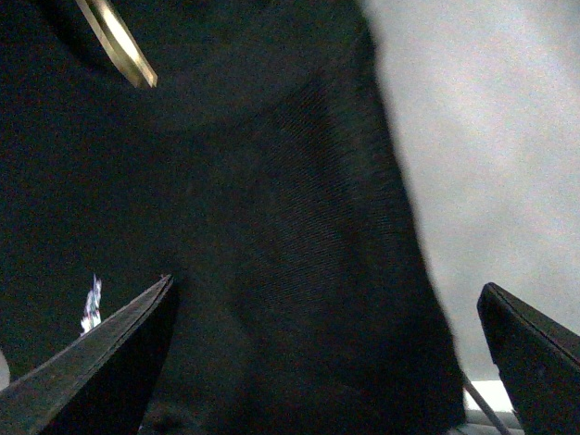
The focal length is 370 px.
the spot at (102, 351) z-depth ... 7 cm.
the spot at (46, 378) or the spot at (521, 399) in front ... The spot at (46, 378).
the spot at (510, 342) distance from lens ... 9 cm.
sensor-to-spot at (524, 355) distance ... 8 cm.
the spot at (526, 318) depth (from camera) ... 8 cm.
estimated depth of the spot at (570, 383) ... 7 cm.
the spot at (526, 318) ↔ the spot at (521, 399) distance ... 2 cm.
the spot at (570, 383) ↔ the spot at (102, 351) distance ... 9 cm.
